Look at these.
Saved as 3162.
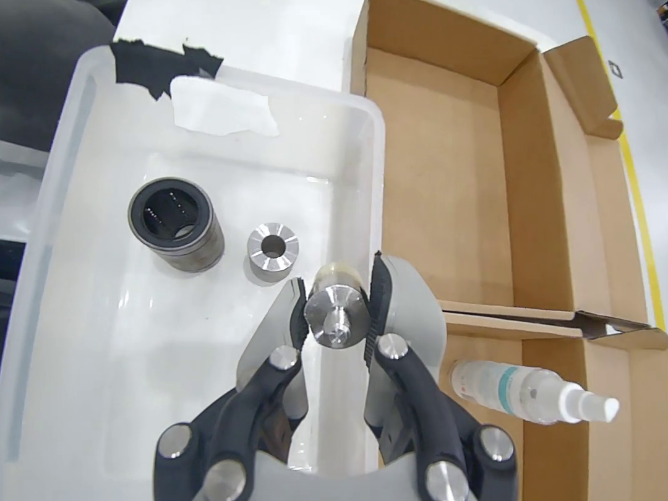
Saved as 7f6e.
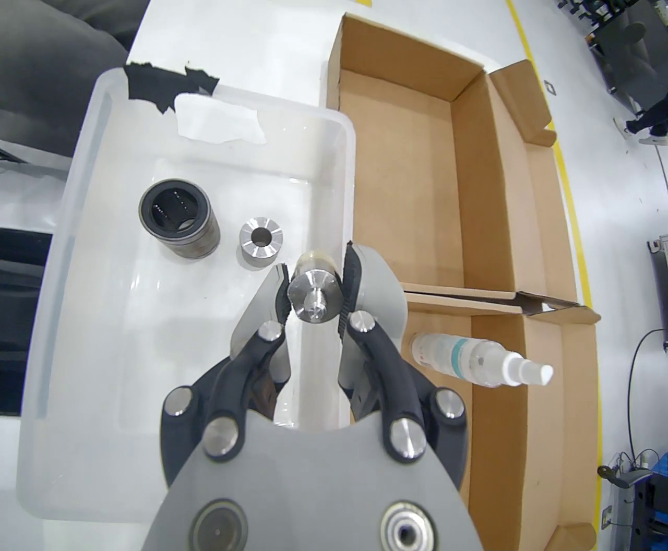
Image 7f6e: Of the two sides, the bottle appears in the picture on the right.
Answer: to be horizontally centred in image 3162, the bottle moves left.
